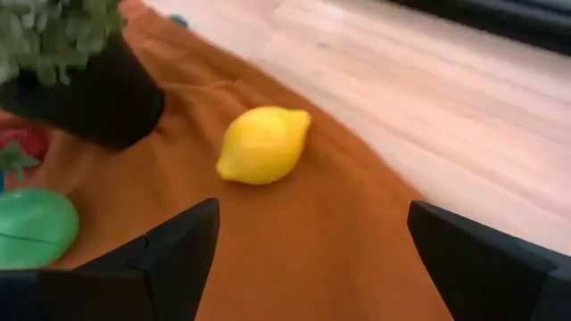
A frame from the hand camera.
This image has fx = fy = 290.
Tell me, which is farther from the gripper's fingertips: the yellow lemon or the red toy strawberry located at (28, 137)?
[a] the yellow lemon
[b] the red toy strawberry
Answer: [b]
quick one: does the orange cloth located at (318, 261) move right or left to get to the red toy strawberry located at (28, 137)?
[a] left
[b] right
Answer: [a]
Is the red toy strawberry located at (28, 137) a place that the orange cloth located at (318, 261) reaches by moving closer to the camera or farther from the camera?
[a] closer
[b] farther
Answer: [b]
For the yellow lemon to reach the orange cloth located at (318, 261), which vertical direction in the image does it need to move?
[a] up
[b] down
Answer: [b]
